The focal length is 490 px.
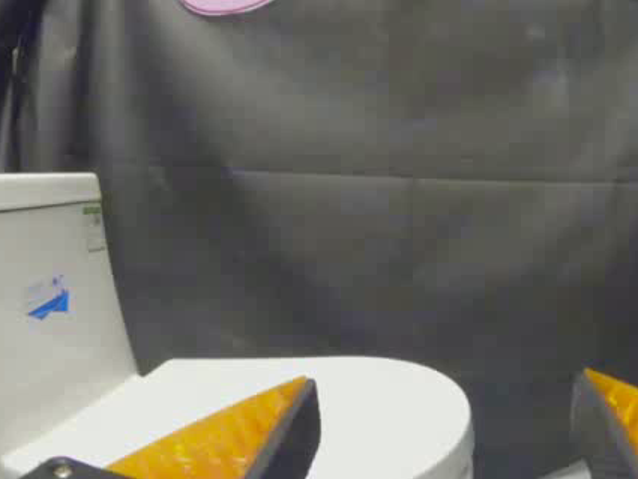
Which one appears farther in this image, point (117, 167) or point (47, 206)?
point (117, 167)

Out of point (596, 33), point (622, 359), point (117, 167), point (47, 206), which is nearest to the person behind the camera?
point (47, 206)

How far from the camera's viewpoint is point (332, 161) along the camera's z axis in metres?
0.842

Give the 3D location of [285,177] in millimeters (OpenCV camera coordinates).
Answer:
(-61, -122, 864)

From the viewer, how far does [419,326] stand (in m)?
0.846

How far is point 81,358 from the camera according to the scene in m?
0.606

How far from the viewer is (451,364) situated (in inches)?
33.19

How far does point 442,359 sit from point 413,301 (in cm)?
13.7

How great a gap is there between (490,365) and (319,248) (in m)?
0.391

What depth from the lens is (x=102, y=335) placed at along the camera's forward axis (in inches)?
26.08

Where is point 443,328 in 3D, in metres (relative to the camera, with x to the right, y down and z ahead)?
(0.212, 0.182, 0.835)

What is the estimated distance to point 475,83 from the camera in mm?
764

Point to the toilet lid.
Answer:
(362, 425)

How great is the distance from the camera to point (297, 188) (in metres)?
0.862

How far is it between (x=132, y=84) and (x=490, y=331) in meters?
0.861

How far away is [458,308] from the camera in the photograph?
0.822m

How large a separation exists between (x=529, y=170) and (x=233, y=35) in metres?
0.612

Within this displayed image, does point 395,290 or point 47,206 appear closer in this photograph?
point 47,206
